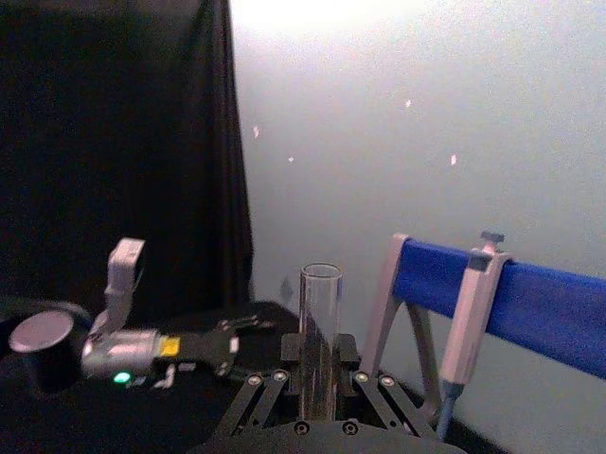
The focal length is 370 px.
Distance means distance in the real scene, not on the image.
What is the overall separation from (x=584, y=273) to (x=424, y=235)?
0.670 ft

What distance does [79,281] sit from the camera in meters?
0.905

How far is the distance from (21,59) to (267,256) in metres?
0.708

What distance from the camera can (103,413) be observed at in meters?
0.547

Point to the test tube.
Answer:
(321, 322)

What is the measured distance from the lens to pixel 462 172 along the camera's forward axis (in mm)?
475

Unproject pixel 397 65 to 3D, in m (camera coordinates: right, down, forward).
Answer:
(0.141, -0.237, 0.543)

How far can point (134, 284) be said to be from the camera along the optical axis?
38.3cm

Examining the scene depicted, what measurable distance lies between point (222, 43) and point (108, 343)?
855mm

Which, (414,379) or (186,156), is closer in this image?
(414,379)

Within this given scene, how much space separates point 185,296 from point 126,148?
1.395 feet

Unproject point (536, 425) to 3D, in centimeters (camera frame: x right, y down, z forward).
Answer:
(27.2, 22.9, 42.6)

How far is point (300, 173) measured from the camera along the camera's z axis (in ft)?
2.673

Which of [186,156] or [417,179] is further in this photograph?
[186,156]

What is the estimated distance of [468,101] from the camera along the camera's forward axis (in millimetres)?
455

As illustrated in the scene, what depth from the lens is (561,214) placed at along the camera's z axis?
0.382 meters

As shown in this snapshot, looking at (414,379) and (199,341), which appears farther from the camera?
(414,379)

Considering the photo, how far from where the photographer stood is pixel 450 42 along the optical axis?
0.464m
